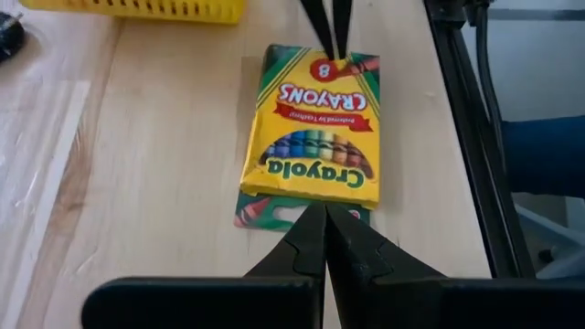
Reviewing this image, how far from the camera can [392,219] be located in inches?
6.32

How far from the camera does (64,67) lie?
0.187 m

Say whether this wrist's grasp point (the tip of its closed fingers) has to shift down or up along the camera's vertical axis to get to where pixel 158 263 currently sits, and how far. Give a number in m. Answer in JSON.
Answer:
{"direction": "down", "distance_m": 0.029}

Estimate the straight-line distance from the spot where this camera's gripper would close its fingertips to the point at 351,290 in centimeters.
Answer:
4.1

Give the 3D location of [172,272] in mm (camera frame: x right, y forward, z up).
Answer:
(-60, 144, -52)

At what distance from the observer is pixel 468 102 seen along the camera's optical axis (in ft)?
0.631

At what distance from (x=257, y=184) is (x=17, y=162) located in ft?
0.441

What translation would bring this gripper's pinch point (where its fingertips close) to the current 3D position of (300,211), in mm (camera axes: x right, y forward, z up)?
(-7, 49, -5)

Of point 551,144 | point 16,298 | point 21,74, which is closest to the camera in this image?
point 16,298

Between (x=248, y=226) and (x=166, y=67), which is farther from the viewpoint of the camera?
(x=166, y=67)

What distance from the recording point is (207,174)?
16.5 centimetres

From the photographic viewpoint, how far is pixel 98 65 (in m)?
0.188

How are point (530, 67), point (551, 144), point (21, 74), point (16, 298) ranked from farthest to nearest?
point (530, 67) → point (551, 144) → point (21, 74) → point (16, 298)

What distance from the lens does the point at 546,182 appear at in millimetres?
485

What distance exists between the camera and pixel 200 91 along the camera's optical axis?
0.606 ft

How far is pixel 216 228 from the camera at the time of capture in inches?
6.05

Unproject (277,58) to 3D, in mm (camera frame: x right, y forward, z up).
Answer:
(-11, 183, 67)

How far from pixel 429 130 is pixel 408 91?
0.030m

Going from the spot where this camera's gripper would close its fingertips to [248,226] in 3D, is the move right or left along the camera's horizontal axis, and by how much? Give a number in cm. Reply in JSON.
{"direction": "left", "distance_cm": 3.4}

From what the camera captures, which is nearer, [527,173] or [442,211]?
[442,211]

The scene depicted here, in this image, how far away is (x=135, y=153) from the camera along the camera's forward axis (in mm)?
167

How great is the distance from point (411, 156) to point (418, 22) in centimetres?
11.2

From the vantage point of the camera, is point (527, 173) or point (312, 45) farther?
point (527, 173)

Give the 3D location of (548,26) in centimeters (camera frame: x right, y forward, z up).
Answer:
(111.0, 127.9, 61.6)

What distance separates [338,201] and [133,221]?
0.353ft

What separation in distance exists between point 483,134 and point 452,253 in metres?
0.080

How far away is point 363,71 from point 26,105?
204 millimetres
